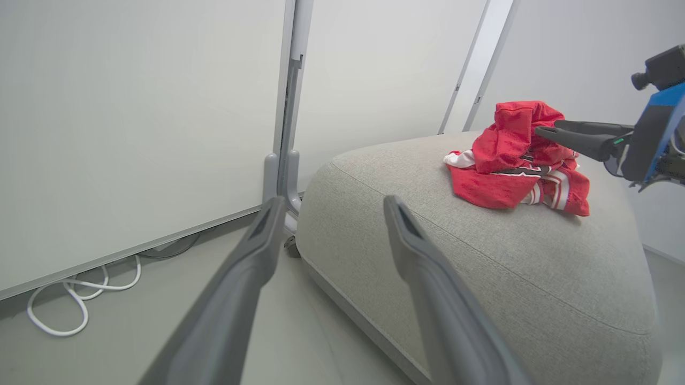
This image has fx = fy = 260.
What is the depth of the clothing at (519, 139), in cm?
38.4
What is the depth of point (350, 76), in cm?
81.0
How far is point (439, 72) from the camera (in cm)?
118.8
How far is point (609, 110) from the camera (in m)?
0.976
